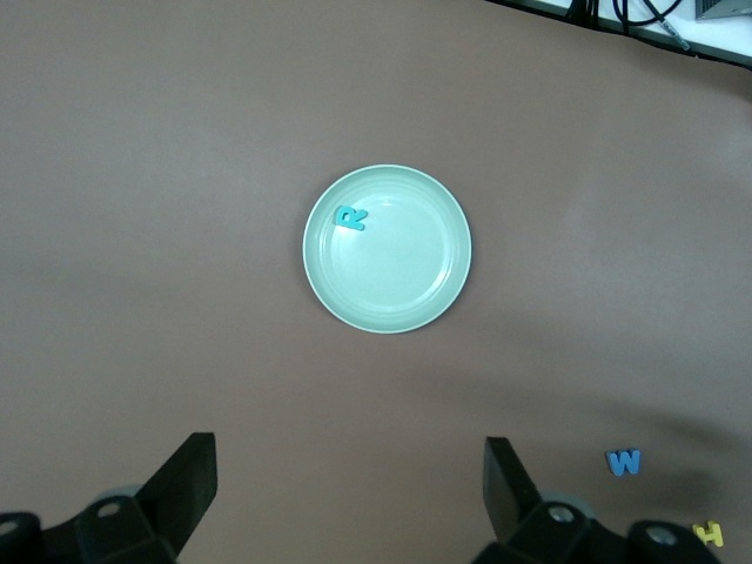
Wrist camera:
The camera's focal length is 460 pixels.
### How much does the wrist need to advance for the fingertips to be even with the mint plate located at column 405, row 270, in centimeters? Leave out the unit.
40.4

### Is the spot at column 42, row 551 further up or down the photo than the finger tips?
Down

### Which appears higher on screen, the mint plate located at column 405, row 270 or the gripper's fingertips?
The mint plate located at column 405, row 270

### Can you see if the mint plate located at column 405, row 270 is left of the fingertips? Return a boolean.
False

